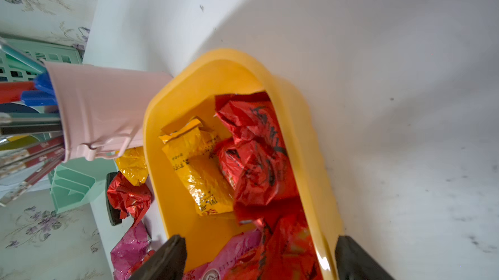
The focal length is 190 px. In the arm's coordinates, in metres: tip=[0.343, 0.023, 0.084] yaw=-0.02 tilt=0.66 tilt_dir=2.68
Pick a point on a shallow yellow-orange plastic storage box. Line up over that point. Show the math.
Shallow yellow-orange plastic storage box: at (189, 68)
Where the gripper would land: (311, 187)
Offset right in the image: about -0.066 m
Offset up in the image: about 0.087 m
Image right, in the arm's axes = (cos(yaw), sin(yaw)) = (cos(-0.02), sin(-0.02)) = (1.000, -0.020)
Image up, in the arm's axes = (-sin(yaw), cos(yaw)) = (0.020, 1.000)
Move = offset right * image right + offset up * image up = -0.066 * (1.000, -0.020) + 0.087 * (0.020, 1.000) = (-0.064, 0.088) m
New position = tip + move = (0.343, 0.023) + (-0.064, 0.088) = (0.279, 0.111) m
Length of the move = sqrt((-0.064)^2 + 0.088^2) = 0.109 m
Lined up already (within 0.02 m)? 0.109 >= 0.02, so no
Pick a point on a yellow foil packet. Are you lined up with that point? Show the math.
Yellow foil packet: at (198, 175)
Where the gripper would land: (311, 187)
Offset right in the image: about -0.086 m
Offset up in the image: about 0.005 m
Image right, in the arm's axes = (cos(yaw), sin(yaw)) = (cos(-0.02), sin(-0.02)) = (1.000, -0.020)
Image up, in the arm's axes = (-sin(yaw), cos(yaw)) = (0.020, 1.000)
Move = offset right * image right + offset up * image up = -0.086 * (1.000, -0.020) + 0.005 * (0.020, 1.000) = (-0.086, 0.007) m
New position = tip + move = (0.343, 0.023) + (-0.086, 0.007) = (0.257, 0.030) m
Length of the move = sqrt((-0.086)^2 + 0.007^2) = 0.086 m
Lined up (within 0.02 m)? 0.086 >= 0.02, so no
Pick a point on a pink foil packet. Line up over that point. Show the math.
Pink foil packet: at (219, 265)
Where the gripper would land: (311, 187)
Offset right in the image: about -0.055 m
Offset up in the image: about -0.060 m
Image right, in the arm's axes = (cos(yaw), sin(yaw)) = (cos(-0.02), sin(-0.02)) = (1.000, -0.020)
Image up, in the arm's axes = (-sin(yaw), cos(yaw)) = (0.020, 1.000)
Move = offset right * image right + offset up * image up = -0.055 * (1.000, -0.020) + (-0.060) * (0.020, 1.000) = (-0.056, -0.059) m
New position = tip + move = (0.343, 0.023) + (-0.056, -0.059) = (0.287, -0.036) m
Length of the move = sqrt((-0.056)^2 + (-0.059)^2) = 0.081 m
Lined up already (within 0.02 m)? 0.081 >= 0.02, so no
